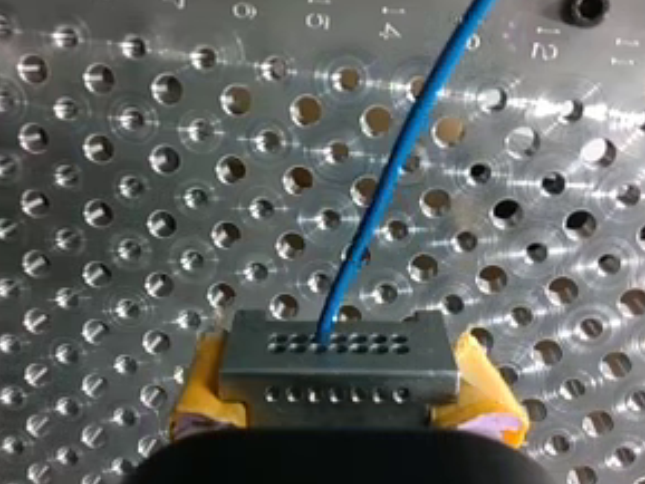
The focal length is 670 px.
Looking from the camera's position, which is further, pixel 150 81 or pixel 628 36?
pixel 150 81

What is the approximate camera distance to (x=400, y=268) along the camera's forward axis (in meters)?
0.20

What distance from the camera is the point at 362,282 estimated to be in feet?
0.66

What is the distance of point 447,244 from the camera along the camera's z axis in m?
0.20

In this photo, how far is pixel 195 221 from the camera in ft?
0.67

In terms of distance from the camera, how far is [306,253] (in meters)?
0.20

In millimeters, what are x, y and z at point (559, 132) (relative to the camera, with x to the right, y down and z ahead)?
(64, -29, 182)

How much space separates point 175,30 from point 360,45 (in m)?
0.05

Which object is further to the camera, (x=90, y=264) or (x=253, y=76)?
(x=90, y=264)

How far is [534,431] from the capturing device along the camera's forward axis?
208mm

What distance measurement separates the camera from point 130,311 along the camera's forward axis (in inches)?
8.51

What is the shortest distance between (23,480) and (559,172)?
8.26 inches

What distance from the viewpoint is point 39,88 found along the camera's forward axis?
198 millimetres

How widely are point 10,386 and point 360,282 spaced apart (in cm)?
12.7

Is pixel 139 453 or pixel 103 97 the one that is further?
pixel 139 453

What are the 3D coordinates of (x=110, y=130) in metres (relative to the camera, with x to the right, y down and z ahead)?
(-0.062, -0.033, 0.199)

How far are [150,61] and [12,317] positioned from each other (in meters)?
0.10

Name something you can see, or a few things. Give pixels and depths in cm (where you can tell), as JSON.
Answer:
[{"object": "connector", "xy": [338, 355]}, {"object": "bench", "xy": [56, 210], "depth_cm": 20.9}, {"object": "blue cable", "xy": [400, 143]}]
